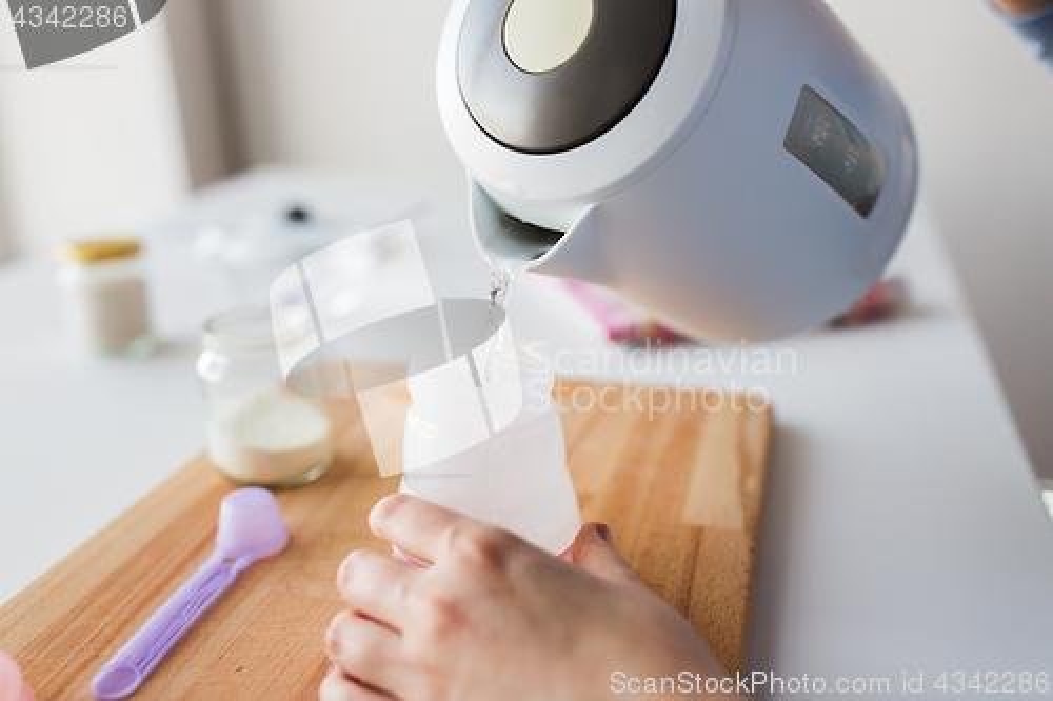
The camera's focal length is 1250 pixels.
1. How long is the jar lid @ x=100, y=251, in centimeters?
5.7
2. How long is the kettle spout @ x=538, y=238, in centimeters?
6.7
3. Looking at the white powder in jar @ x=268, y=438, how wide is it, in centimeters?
6.8
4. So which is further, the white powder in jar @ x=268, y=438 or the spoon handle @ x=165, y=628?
white powder in jar
